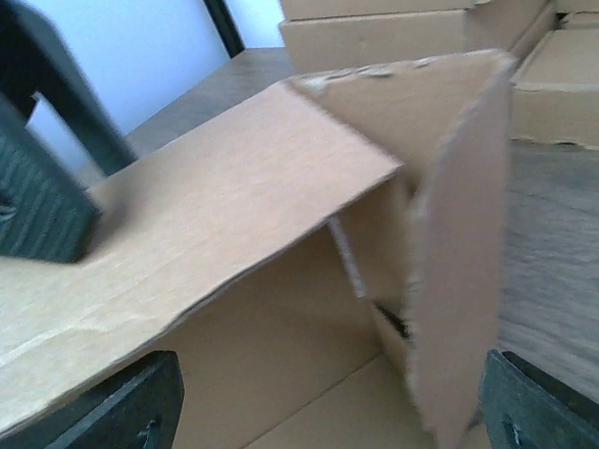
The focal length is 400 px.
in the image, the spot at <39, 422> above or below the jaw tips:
Below
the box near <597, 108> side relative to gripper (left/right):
Right
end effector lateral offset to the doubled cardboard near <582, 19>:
Right: 9.0 inches
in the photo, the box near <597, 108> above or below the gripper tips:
Above
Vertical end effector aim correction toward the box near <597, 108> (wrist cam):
Up
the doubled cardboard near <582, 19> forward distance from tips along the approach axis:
13.3 inches
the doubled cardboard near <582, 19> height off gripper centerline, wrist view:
Up: 3.7 inches
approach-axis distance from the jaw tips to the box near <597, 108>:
9.3 inches
